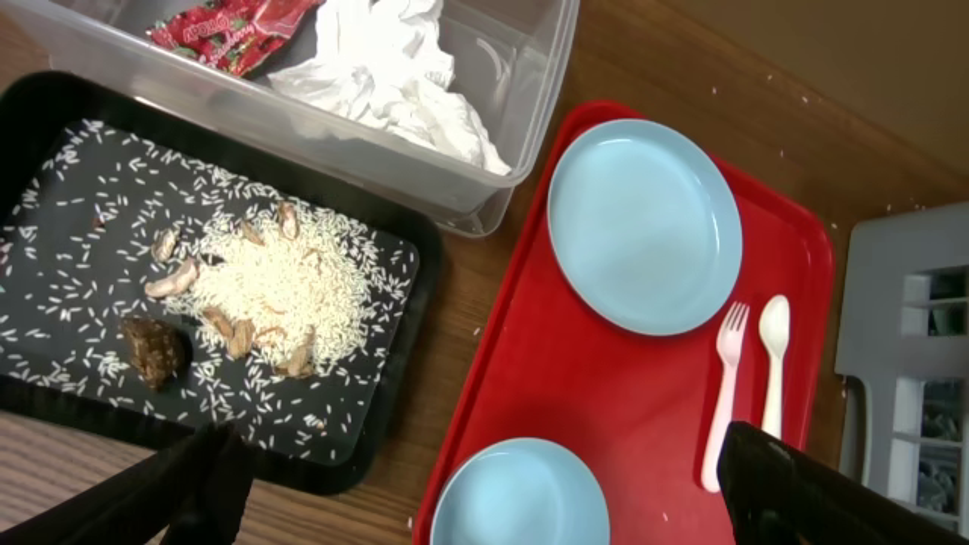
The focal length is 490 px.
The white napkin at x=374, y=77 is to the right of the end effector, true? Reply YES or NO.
NO

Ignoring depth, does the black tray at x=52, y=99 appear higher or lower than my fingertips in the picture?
In the picture, the black tray at x=52, y=99 appears higher than the fingertips.

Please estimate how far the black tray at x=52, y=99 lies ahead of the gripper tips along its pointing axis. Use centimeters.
The black tray at x=52, y=99 lies ahead of the gripper tips, along the gripper axis, by 24.9cm.

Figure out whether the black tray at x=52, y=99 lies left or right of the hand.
Relative to the gripper, the black tray at x=52, y=99 is on the left.

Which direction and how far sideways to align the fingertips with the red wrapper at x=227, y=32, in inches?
For the fingers to line up with the red wrapper at x=227, y=32, the hand should shift 7.3in to the left.

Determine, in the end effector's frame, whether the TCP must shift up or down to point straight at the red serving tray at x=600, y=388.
In the gripper frame, the vertical direction toward the red serving tray at x=600, y=388 is down.

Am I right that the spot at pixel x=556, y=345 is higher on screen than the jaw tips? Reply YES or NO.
YES.

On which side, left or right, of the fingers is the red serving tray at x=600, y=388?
Aligning the TCP with the red serving tray at x=600, y=388 requires a shift to the right.

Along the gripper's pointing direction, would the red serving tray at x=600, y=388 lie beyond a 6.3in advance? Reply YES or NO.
YES

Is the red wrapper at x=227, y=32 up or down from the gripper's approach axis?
In the gripper's own frame, the vertical direction toward the red wrapper at x=227, y=32 is up.

